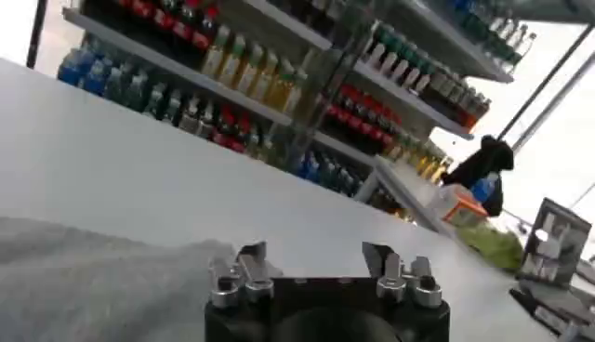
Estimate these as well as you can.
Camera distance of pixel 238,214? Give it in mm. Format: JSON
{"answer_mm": 421}
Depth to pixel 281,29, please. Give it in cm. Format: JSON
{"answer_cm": 150.5}
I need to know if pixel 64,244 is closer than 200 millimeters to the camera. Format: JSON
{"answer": false}
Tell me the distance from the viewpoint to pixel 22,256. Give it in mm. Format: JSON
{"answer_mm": 227}
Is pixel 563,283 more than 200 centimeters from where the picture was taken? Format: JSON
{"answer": false}
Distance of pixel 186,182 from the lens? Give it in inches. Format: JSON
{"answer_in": 16.5}
